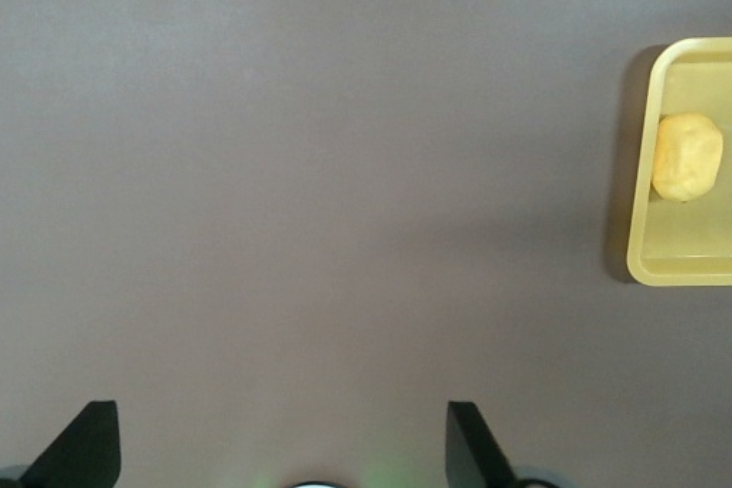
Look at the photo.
Along its longest axis, how long is the pale yellow potato? Tell me briefly. Answer: Tip to tip, the pale yellow potato measures about 9.3 centimetres.
Estimate how far from the lens the pale yellow potato is. Tell me briefly. Answer: Looking through the camera, the pale yellow potato is about 56.4 centimetres away.
